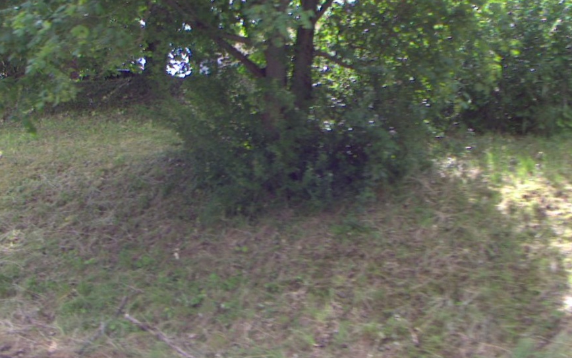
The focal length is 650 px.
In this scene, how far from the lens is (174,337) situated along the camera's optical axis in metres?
6.65

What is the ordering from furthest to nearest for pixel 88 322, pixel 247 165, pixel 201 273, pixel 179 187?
pixel 179 187
pixel 247 165
pixel 201 273
pixel 88 322

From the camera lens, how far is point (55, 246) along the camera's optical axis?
8.87m

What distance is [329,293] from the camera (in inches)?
276

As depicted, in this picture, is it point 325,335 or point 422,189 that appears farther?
point 422,189

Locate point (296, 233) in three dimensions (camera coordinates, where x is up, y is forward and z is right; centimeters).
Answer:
(-66, 819, 11)

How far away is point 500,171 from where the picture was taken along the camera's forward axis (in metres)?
8.89

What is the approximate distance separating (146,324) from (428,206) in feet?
12.2

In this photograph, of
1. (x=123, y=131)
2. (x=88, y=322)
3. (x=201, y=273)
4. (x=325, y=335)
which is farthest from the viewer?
(x=123, y=131)

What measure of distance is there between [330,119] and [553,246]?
113 inches

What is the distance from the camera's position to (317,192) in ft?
28.2

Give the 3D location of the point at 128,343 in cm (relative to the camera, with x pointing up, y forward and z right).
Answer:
(-164, 655, -164)

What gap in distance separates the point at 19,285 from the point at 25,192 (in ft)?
10.1

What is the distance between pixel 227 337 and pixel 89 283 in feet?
7.31

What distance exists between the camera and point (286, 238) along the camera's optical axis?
817cm

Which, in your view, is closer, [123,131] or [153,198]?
[153,198]

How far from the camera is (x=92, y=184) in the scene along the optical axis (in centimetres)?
1063

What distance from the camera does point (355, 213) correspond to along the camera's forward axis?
815cm

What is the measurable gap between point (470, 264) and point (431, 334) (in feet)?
4.03

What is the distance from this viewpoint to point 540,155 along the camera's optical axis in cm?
970

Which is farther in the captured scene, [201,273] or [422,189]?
[422,189]

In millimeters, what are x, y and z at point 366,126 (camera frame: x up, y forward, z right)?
(575, 7921, 938)

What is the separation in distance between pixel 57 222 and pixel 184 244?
8.17ft
